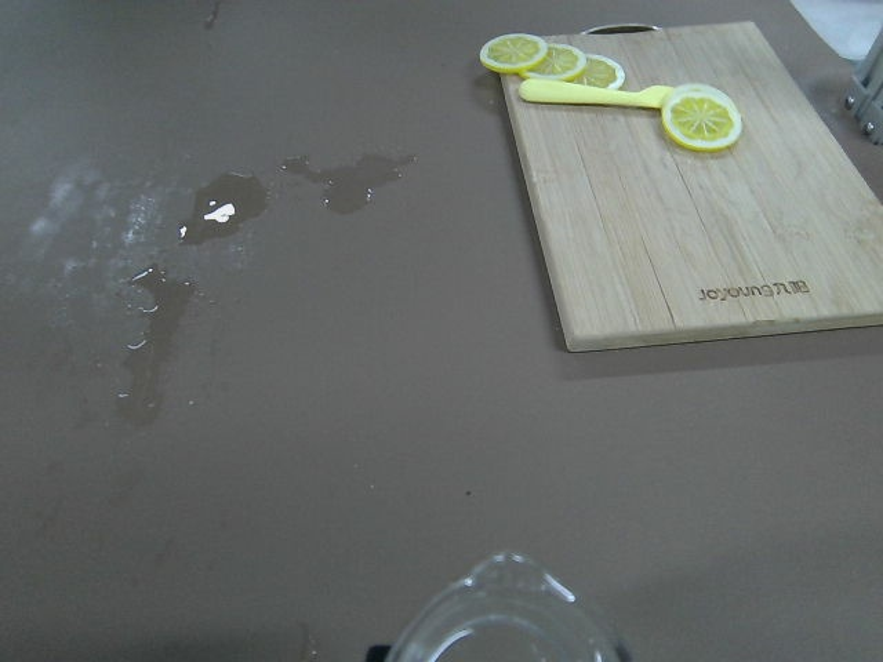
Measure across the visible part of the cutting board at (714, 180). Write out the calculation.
Actual span ≈ 23.9 cm
Edge pixels: (530, 196), (855, 169)
Span in pixels = √((855 - 530)² + (196 - 169)²) = 326 px
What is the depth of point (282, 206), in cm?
47.7
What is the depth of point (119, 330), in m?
0.413
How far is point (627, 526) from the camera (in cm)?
33.3
